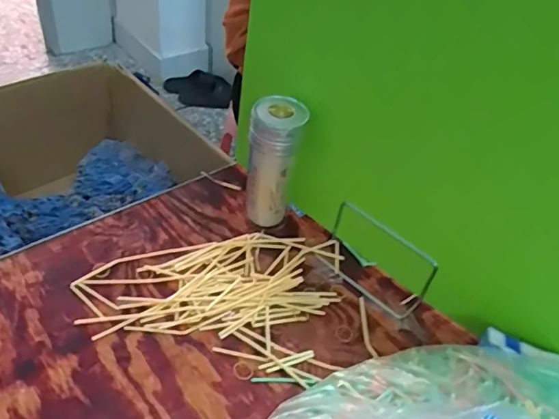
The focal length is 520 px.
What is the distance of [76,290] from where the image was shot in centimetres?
63.1

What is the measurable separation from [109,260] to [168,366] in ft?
0.565

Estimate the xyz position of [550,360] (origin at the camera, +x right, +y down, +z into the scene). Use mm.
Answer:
(290, 162, 551)

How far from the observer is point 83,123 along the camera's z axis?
47.77 inches

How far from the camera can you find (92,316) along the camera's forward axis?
0.610 m

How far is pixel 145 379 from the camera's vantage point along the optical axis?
563mm

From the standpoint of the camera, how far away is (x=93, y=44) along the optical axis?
2190 millimetres

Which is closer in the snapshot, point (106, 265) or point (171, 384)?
point (171, 384)

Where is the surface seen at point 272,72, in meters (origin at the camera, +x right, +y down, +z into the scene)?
(-0.010, -0.194, 0.729)

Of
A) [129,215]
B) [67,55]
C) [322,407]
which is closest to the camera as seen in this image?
[322,407]

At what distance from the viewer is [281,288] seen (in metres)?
0.652

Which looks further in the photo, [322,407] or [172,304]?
[172,304]

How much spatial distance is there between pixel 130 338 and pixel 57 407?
10.2cm

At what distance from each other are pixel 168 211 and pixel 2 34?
2.089 meters

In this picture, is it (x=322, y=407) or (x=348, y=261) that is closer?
(x=322, y=407)

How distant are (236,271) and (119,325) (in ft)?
0.511

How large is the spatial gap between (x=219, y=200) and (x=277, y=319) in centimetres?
22.9

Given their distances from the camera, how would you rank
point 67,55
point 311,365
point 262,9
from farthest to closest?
point 67,55
point 262,9
point 311,365

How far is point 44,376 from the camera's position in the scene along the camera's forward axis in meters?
0.551

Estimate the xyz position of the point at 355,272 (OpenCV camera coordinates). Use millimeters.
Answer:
(103, 86, 698)

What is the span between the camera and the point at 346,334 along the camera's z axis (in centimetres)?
63.0

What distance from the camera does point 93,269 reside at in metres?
0.653

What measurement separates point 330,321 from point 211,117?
1.507 metres
